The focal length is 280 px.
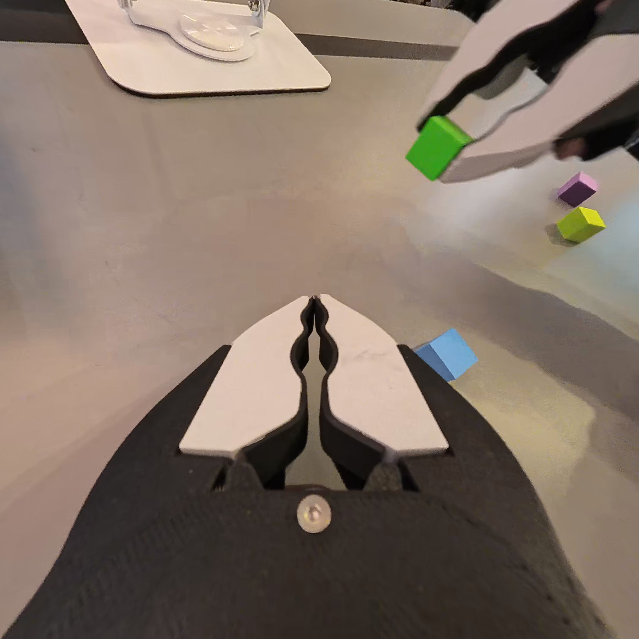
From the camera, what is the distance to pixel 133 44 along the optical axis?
25.1 centimetres

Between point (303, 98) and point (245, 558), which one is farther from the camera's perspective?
point (303, 98)

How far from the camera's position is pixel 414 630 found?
0.122 feet

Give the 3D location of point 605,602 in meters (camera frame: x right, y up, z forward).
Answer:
(0.160, -0.159, 0.156)

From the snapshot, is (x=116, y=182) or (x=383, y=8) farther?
(x=383, y=8)

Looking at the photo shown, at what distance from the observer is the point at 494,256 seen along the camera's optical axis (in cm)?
26.7

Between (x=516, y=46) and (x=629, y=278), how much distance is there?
1.028ft

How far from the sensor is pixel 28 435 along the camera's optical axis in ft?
0.393

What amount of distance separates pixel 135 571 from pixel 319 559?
0.028 m

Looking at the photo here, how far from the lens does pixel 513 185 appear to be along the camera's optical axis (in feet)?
1.110

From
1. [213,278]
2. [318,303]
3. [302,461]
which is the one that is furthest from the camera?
[213,278]

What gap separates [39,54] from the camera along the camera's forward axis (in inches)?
8.68

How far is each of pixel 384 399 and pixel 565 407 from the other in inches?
8.62

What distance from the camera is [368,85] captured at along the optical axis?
35.0 cm

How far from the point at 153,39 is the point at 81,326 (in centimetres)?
29.6

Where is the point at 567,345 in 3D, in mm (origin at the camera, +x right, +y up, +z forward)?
(212, -23, 241)

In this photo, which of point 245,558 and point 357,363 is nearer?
point 245,558

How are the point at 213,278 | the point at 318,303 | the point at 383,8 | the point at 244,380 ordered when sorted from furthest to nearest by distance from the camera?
the point at 383,8
the point at 213,278
the point at 318,303
the point at 244,380

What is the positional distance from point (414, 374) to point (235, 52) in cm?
37.0

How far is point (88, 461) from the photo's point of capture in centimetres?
12.1

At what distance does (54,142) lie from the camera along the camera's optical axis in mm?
188

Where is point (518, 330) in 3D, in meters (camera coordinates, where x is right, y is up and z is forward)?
(0.166, -0.010, 0.233)

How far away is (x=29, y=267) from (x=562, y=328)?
38.9 centimetres
